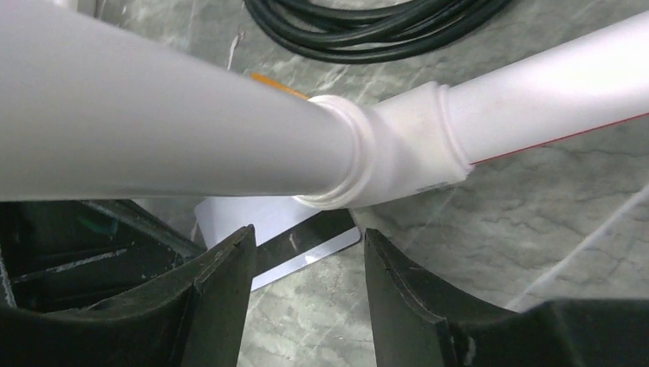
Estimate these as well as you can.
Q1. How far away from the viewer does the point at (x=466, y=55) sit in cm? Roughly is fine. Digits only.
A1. 13

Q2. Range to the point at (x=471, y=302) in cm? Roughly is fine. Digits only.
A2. 8

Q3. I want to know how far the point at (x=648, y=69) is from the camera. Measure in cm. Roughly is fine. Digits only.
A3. 9

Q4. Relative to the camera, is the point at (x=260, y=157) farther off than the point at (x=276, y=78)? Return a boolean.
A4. false

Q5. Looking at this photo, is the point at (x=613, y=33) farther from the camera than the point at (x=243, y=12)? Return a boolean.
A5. false

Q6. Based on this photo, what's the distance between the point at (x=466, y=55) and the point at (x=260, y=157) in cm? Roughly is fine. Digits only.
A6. 10

